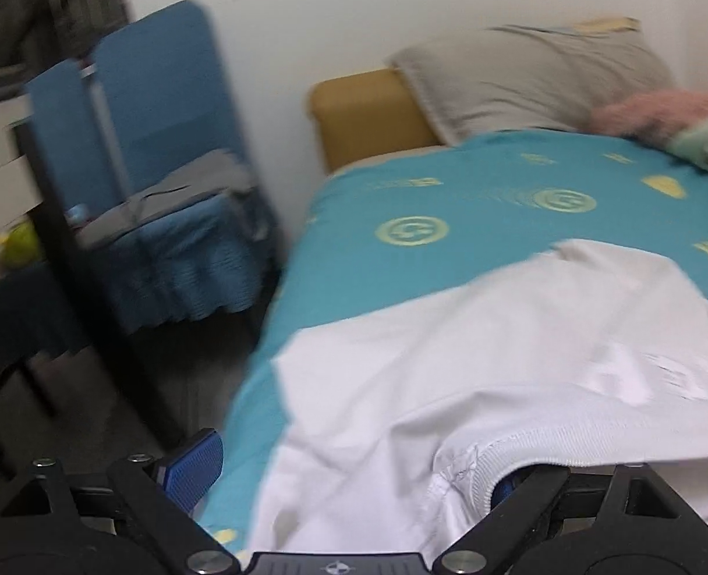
1. Say the depth of the point at 38,349.
85.7 cm.
2. Say the depth of the point at 268,404.
30.4 cm.
3. Say the depth of the point at 445,231.
47.6 cm.
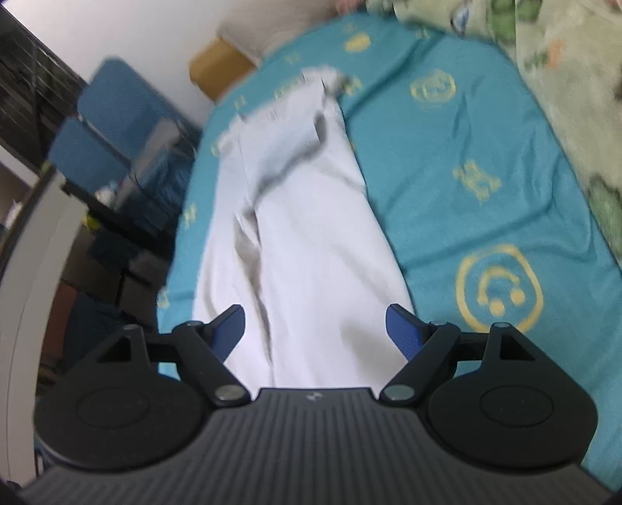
4. Say the depth of the point at 325,47.
64.5 cm.
5. Say the depth of the point at 212,159.
63.8 cm.
6. Say the depth of the point at 236,122.
57.9 cm.
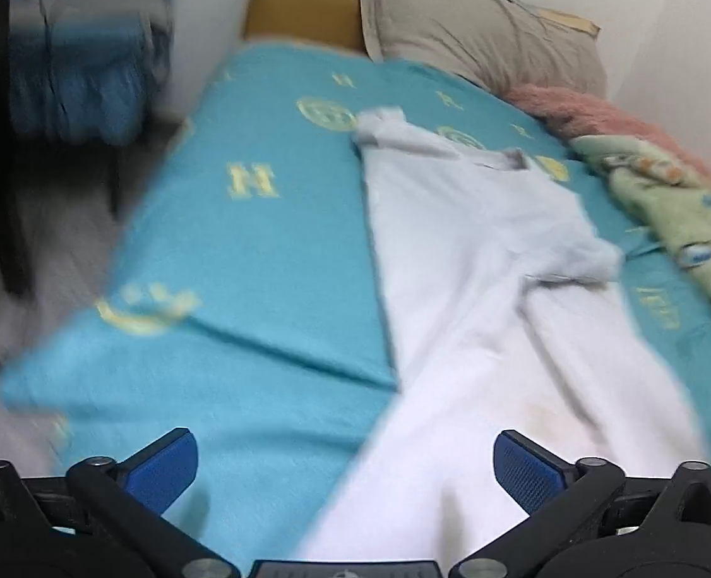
7. Say the depth of the point at 196,236.
33.2 cm.
8. Say the depth of the point at 420,12.
86.3 cm.
9. Say the depth of the point at 221,438.
21.4 cm.
